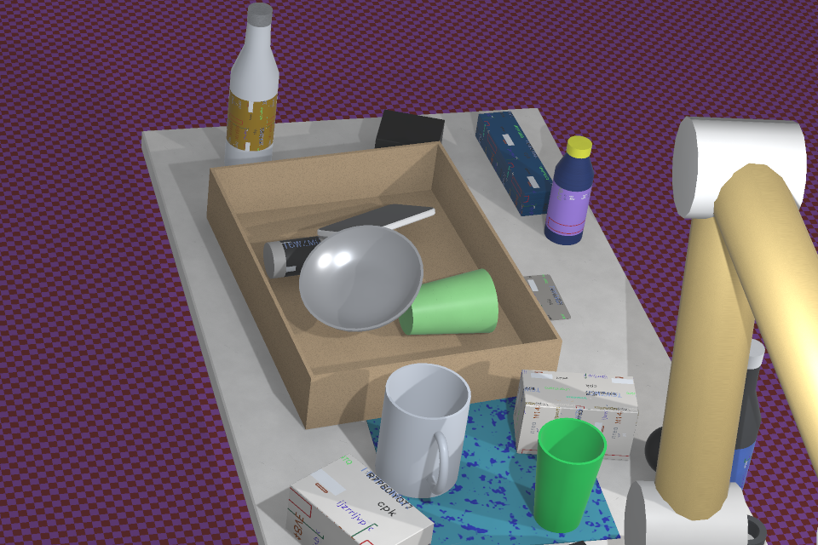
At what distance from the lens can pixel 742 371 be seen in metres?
2.251

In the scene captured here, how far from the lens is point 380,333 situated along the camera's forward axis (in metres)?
2.725

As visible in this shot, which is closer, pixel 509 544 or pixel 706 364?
pixel 706 364

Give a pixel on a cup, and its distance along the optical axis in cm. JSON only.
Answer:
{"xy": [453, 306], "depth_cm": 268.6}

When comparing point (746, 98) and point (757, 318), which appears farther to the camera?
point (746, 98)

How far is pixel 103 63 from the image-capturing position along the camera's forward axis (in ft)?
13.845

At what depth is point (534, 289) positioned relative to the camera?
282.7 cm

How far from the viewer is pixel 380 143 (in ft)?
9.714

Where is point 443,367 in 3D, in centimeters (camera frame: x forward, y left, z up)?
(251.5, -3.7, -10.3)

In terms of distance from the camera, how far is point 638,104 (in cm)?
430.7

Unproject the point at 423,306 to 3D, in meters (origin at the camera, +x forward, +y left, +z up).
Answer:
(2.678, -0.017, -0.039)

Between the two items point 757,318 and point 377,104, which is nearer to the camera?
point 757,318

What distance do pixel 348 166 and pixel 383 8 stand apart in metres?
1.626

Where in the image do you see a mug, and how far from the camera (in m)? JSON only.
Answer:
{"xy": [422, 430], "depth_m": 2.455}

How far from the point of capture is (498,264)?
278.0 cm

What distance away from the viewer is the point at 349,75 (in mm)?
4278

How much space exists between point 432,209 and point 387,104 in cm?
138.3

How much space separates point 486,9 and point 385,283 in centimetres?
189.3

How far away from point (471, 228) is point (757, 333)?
3.569 feet
